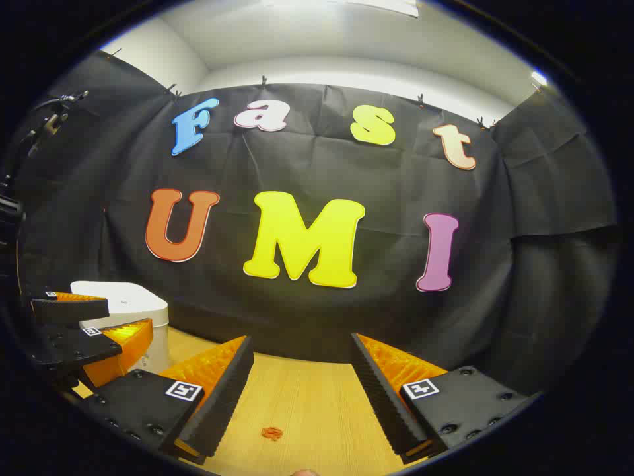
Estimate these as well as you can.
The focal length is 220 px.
1. Is it the spot at (173, 346) or the spot at (411, 353) that's farther from the camera?
the spot at (411, 353)
2. I want the one farther from the camera, the spot at (461, 186) or the spot at (304, 367).
the spot at (461, 186)
3. depth from camera for the spot at (446, 330)
about 70.3 cm
